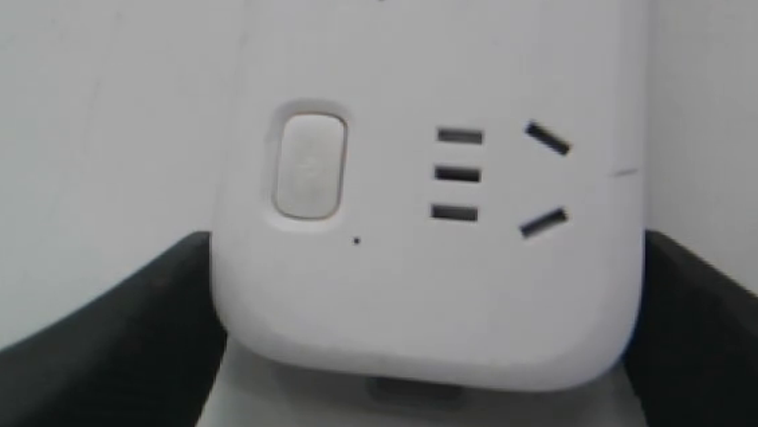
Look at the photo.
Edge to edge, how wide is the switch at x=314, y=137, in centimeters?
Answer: 1 centimeter
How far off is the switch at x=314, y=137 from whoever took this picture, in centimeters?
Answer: 11 centimeters
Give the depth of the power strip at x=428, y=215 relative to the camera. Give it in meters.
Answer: 0.10 meters
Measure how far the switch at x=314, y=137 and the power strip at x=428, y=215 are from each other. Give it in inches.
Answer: 1 inch
